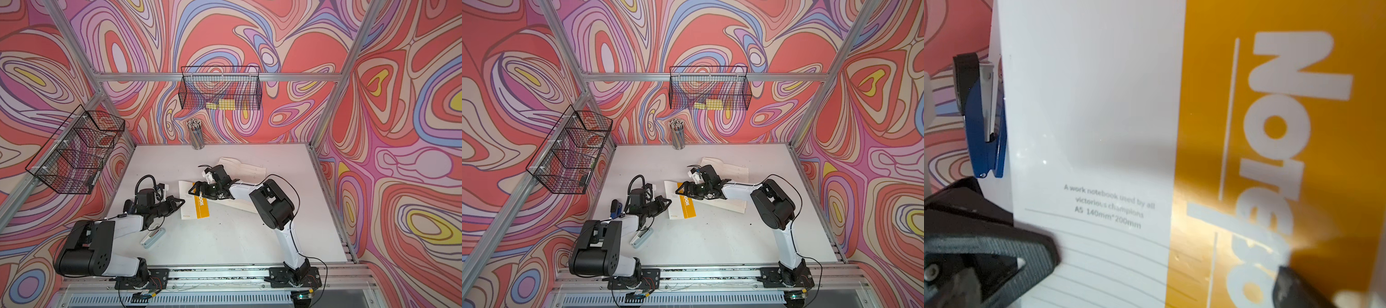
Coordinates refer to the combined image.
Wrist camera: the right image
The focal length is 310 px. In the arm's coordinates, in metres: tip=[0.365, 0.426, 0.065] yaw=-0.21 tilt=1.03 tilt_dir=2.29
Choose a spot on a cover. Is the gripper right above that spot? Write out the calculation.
Cover: pixel (1093, 99)
Where the gripper would land: (1213, 258)
Gap right in the picture ≈ -0.028 m
Gap up in the picture ≈ 0.058 m
Picture right, in the arm's axes = (cos(yaw), sin(yaw)) = (cos(-0.21), sin(-0.21)) = (0.978, -0.208)
Picture up, in the arm's axes = (-sin(yaw), cos(yaw)) = (0.208, 0.978)
Move = gap right × picture right + gap up × picture up = -0.028 × (0.978, -0.208) + 0.058 × (0.208, 0.978) = (-0.015, 0.063) m
New position = tip + move = (0.365, 0.426) + (-0.015, 0.063) = (0.350, 0.489) m
Length of the move = √((-0.015)² + 0.063²) = 0.065 m
Lined up (within 0.02 m)? 0.065 ≥ 0.02, so no
